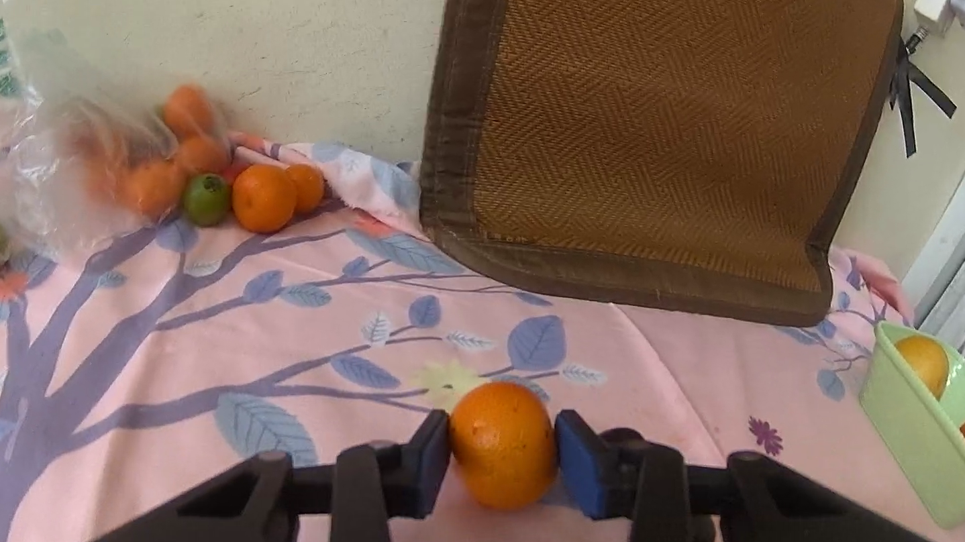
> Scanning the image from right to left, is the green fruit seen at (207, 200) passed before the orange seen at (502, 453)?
No
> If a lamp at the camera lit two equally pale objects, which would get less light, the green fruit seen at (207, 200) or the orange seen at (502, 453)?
The green fruit
